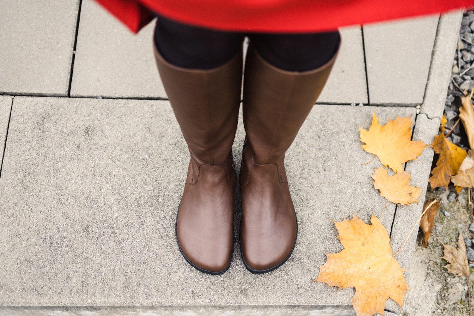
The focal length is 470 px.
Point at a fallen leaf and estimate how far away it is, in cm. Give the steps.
Location: (445, 158)
Opposite edges: (442, 185), (445, 116)
Apparent size = √((445 - 442)² + (185 - 116)²) = 69 px
Real size ≈ 15.0 cm
Distance from the camera = focal length · real size / apparent size = 470 · 15.0 / 69 = 102.2 cm
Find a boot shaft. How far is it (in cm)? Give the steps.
Location: (204, 106)
Opposite edges: (195, 69), (220, 164)
Apparent size = √((220 - 195)² + (164 - 69)²) = 98 px
Real size ≈ 13.6 cm
Distance from the camera = focal length · real size / apparent size = 470 · 13.6 / 98 = 65.2 cm
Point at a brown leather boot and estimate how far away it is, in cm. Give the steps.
Location: (208, 159)
Opposite edges: (204, 70), (210, 273)
Apparent size = √((210 - 204)² + (273 - 70)²) = 203 px
Real size ≈ 33.8 cm
Distance from the camera = focal length · real size / apparent size = 470 · 33.8 / 203 = 78.3 cm
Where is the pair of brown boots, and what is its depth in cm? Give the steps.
Location: (259, 158)
Opposite edges: (223, 272), (250, 48)
Apparent size = √((250 - 223)² + (272 - 48)²) = 226 px
Real size ≈ 37.5 cm
Distance from the camera = focal length · real size / apparent size = 470 · 37.5 / 226 = 78.0 cm
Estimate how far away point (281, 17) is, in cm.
49.7
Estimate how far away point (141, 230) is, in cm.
91.2
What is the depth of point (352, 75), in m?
1.05
